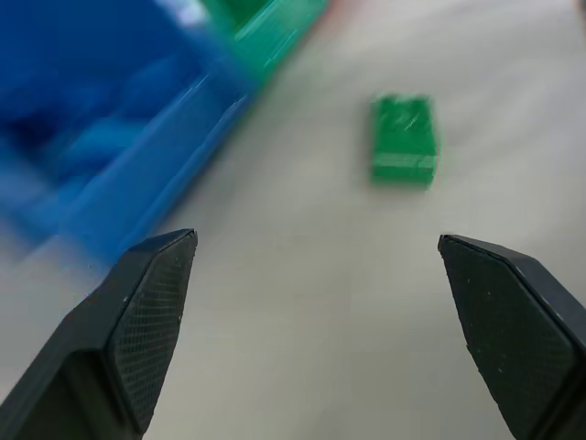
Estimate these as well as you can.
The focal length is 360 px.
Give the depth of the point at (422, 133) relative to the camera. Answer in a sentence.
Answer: Along the camera's viewing axis, the point at (422, 133) is 0.191 m out.
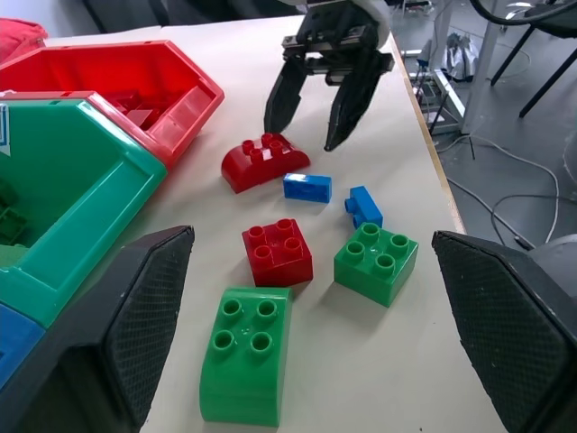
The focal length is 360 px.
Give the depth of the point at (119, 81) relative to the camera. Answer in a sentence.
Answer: Along the camera's viewing axis, the point at (119, 81) is 0.340 m out.
